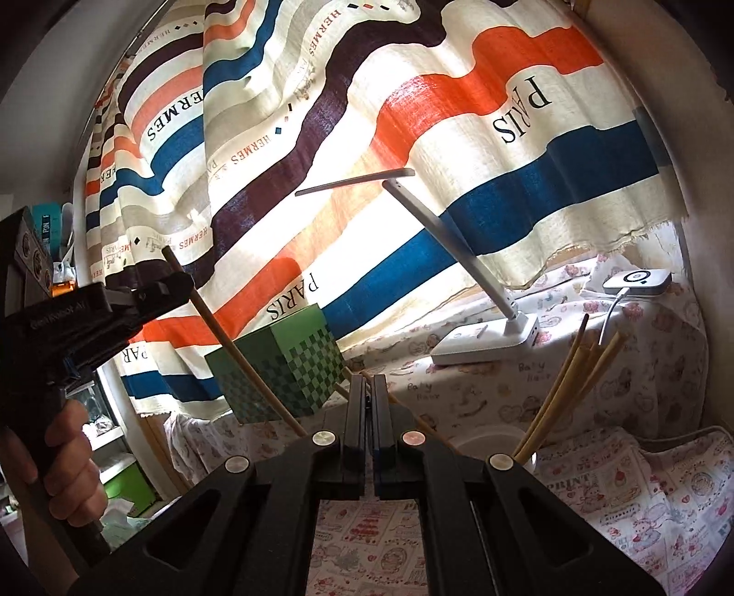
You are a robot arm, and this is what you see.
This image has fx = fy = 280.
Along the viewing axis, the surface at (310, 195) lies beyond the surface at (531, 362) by 0.179 m.
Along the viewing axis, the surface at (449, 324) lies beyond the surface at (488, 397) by 0.115 m.
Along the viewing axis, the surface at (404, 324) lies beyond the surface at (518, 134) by 0.179 m.
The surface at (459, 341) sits 0.330 m from the camera.
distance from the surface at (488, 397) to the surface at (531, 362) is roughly 0.064 m
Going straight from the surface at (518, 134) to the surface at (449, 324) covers 0.283 m.
